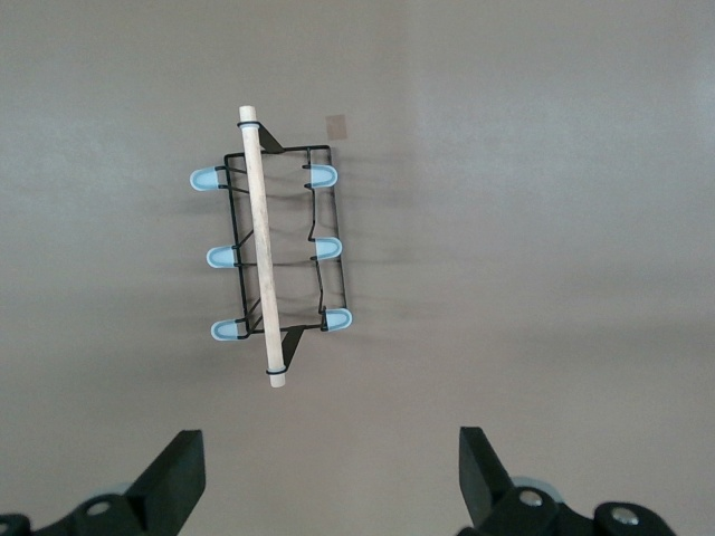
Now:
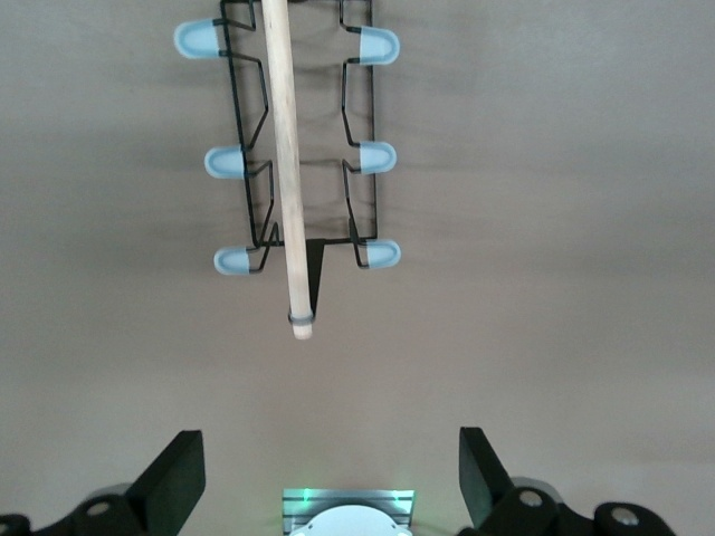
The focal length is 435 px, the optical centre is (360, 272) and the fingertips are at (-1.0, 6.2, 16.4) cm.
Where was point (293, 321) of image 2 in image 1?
[270, 373]
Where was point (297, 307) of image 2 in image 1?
[273, 362]
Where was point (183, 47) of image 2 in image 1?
[195, 184]
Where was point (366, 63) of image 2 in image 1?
[317, 186]
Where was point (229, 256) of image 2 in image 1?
[223, 326]
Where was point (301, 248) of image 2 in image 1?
[273, 313]
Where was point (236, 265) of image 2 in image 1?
[228, 333]
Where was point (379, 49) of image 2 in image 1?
[324, 177]
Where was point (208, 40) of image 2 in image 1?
[212, 179]
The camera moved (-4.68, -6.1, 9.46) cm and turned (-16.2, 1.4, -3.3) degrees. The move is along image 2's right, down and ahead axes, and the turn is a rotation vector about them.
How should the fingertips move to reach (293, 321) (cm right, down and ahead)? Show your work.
In image 1: (270, 373)
Lens distortion: small
Without the rotation = (270, 373) rotated by (16.2, -1.4, 3.3) degrees = (259, 243)
Disparity in y = 243 - 321 = -78 px
Pixels from centre = 243 - 272 = -29 px
Depth = (focal length * move down - pixels from centre * move ahead) / disparity = (435 * (-6.1) - (-29) * 9.46) / (-78) = (-2653.5 - (-274.34)) / (-78) = -2379.16 / (-78) = 30.5 cm
Right of the camera = (x - centre x) * depth / focal length = (293 - 360) * 30.5 / 435 = -4.7 cm
Down from the camera = (y - centre y) * depth / focal length = (321 - 272) * 30.5 / 435 = 3.4 cm
From the fingertips = (right, down, depth) - fingertips = (-4.7, 3.4, 30.5) - (-1.0, 6.2, 16.4) = (-3.7, -2.8, 14.1) cm
Between the fingers? no
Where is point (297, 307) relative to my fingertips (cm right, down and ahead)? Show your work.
In image 1: (273, 362)
Lens distortion: small
Without the rotation = (273, 362) rotated by (16.2, -1.4, 3.3) degrees = (262, 232)
Disparity in y = 232 - 307 = -75 px
Pixels from centre = 232 - 272 = -40 px
Depth = (focal length * move down - pixels from centre * move ahead) / disparity = (435 * (-6.1) - (-40) * 9.46) / (-75) = (-2653.5 - (-378.4)) / (-75) = -2275.1 / (-75) = 30.3 cm
Right of the camera = (x - centre x) * depth / focal length = (297 - 360) * 30.3 / 435 = -4.4 cm
Down from the camera = (y - centre y) * depth / focal length = (307 - 272) * 30.3 / 435 = 2.4 cm
From the fingertips = (right, down, depth) - fingertips = (-4.4, 2.4, 30.3) - (-1.0, 6.2, 16.4) = (-3.4, -3.8, 13.9) cm
Between the fingers? no
